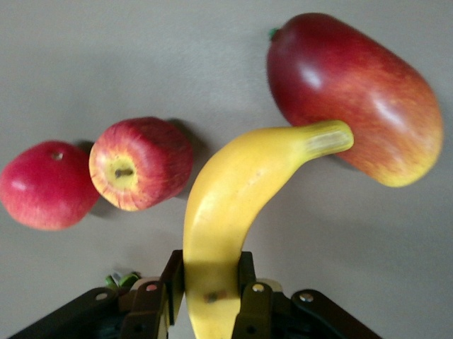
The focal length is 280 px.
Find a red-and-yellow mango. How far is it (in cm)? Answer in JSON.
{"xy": [354, 99], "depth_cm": 14.1}
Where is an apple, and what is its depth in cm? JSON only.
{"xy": [142, 162], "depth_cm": 18.3}
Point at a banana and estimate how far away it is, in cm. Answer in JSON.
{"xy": [233, 205], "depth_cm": 12.9}
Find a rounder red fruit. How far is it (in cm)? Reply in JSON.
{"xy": [46, 185], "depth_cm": 21.5}
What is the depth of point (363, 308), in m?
0.230
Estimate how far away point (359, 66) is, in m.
0.137
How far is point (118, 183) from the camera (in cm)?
19.2
